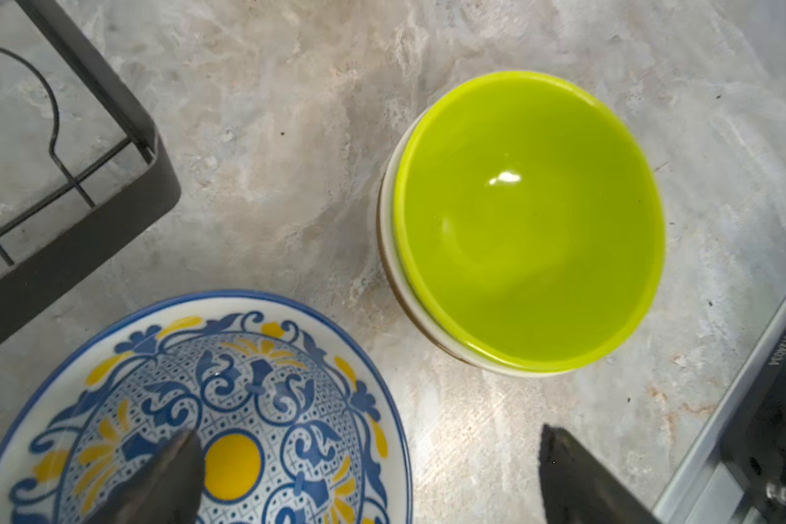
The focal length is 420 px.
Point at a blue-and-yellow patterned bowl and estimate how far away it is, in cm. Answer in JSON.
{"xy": [233, 364], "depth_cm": 15.9}
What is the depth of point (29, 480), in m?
0.120
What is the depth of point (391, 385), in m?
0.218
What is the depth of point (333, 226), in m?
0.230
